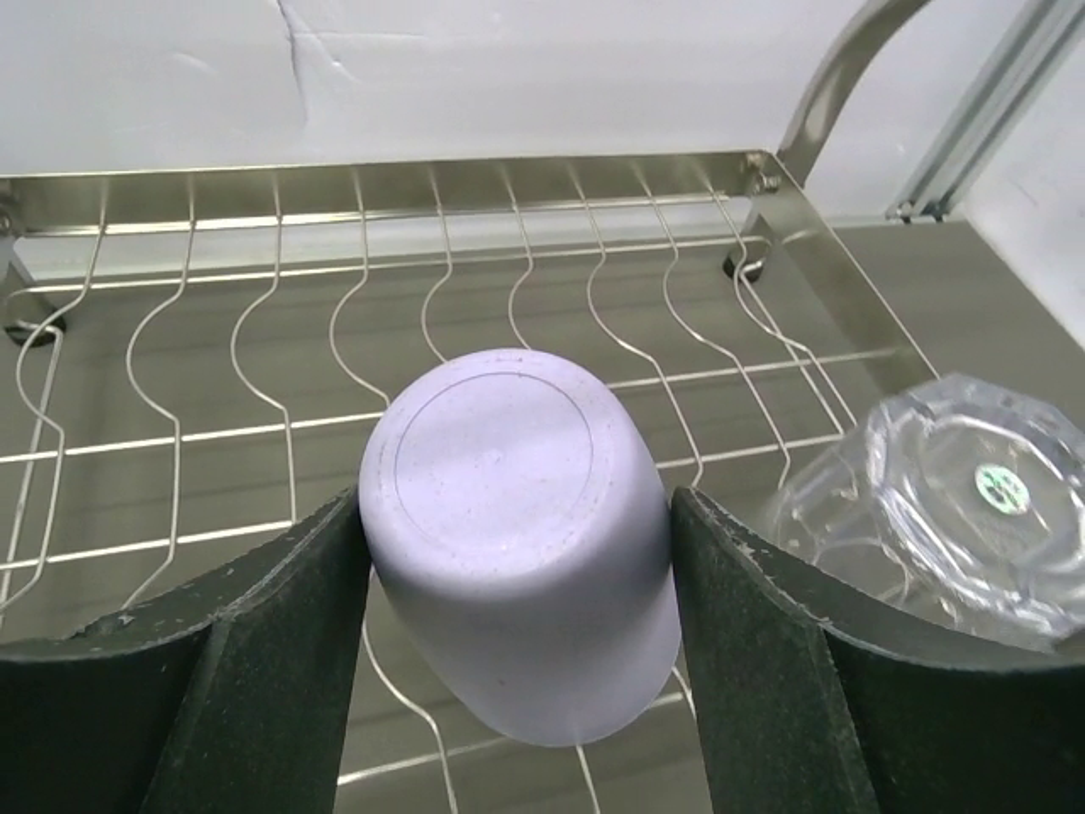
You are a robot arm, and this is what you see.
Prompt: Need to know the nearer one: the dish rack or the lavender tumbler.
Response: lavender tumbler

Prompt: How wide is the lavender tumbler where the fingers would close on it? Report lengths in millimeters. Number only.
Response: 58

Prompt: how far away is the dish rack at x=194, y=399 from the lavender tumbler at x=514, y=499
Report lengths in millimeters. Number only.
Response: 243

